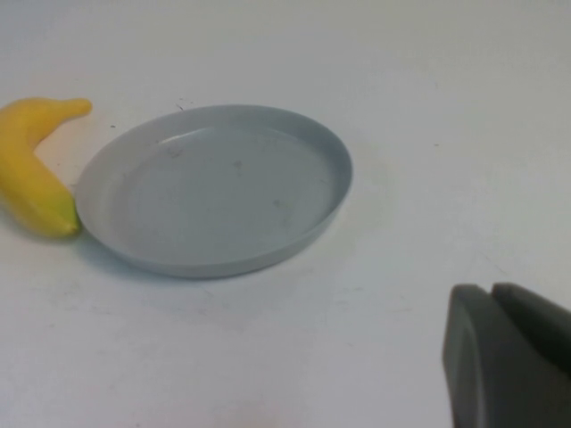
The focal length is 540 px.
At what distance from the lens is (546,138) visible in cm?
44.4

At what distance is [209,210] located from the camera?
1.245 ft

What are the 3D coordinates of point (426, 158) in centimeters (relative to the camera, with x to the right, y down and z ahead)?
(11.3, -5.3, 42.8)

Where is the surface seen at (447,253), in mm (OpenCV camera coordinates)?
(104, 18, 345)

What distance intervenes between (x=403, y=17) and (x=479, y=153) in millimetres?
296

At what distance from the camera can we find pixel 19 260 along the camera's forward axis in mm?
352

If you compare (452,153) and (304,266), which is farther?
(452,153)

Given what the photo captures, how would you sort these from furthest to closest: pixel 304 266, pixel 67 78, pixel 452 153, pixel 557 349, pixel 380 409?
pixel 67 78
pixel 452 153
pixel 304 266
pixel 380 409
pixel 557 349

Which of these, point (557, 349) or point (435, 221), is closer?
point (557, 349)

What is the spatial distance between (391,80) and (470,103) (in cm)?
8.1

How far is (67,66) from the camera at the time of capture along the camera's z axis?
57.6cm

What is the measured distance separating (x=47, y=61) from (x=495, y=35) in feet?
1.61

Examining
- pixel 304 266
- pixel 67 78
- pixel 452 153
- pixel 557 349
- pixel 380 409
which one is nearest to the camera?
pixel 557 349

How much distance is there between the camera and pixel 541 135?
44.8 centimetres

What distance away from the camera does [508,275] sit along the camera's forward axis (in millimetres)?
329

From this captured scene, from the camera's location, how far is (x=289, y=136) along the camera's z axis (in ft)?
1.47

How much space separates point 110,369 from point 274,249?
0.11 metres

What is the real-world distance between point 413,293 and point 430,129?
7.57 inches

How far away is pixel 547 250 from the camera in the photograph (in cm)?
34.5

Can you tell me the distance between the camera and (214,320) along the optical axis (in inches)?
12.16

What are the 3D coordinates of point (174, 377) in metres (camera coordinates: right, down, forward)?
(-0.056, 0.079, 0.281)

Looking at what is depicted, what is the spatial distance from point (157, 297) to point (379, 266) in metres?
0.14
